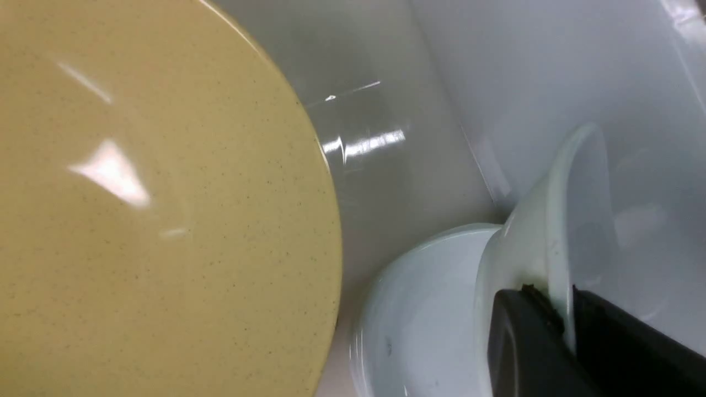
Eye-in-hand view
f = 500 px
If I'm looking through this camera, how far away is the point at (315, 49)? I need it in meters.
0.310 meters or so.
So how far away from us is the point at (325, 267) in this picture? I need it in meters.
The point at (325, 267) sits about 0.187 meters away.
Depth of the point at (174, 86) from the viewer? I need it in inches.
8.4 inches from the camera.
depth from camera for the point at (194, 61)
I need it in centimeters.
Around 20.4 centimeters.
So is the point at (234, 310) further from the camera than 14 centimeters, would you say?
yes
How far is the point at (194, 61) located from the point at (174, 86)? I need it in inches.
Around 0.7 inches, point to point.
